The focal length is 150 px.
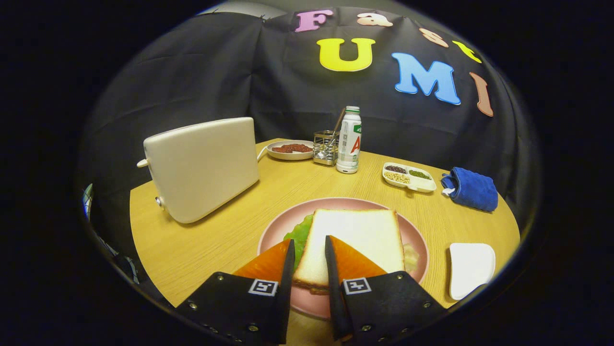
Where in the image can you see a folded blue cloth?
(469, 189)

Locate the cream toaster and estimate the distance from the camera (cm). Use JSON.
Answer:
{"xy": [204, 168], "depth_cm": 19.5}

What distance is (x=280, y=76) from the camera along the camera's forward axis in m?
0.67

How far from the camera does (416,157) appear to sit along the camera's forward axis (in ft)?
1.93

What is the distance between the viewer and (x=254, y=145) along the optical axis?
301mm

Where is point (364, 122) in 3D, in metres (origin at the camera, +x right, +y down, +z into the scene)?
(0.240, -0.274, 0.629)

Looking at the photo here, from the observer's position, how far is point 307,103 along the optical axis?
0.70 metres

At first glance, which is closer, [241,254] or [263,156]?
[241,254]

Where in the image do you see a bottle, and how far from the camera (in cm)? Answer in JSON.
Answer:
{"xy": [349, 142], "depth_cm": 38.3}

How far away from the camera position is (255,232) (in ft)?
0.68

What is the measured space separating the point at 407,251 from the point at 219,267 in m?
0.24

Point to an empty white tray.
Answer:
(471, 269)

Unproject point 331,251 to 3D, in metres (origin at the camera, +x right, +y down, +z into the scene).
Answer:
(0.017, 0.071, 0.111)

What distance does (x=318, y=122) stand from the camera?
72.0 cm

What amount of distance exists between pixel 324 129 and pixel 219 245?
0.69 metres

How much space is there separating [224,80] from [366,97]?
2.444 feet

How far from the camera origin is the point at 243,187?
0.30 meters

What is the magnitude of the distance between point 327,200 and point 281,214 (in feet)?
0.27

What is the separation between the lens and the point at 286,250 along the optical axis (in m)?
0.11

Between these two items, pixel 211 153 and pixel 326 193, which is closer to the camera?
pixel 211 153

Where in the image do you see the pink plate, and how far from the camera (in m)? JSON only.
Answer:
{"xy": [271, 233], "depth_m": 0.181}

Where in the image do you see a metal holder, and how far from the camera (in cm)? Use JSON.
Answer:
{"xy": [326, 146], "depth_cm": 44.8}

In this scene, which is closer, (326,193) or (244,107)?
(326,193)
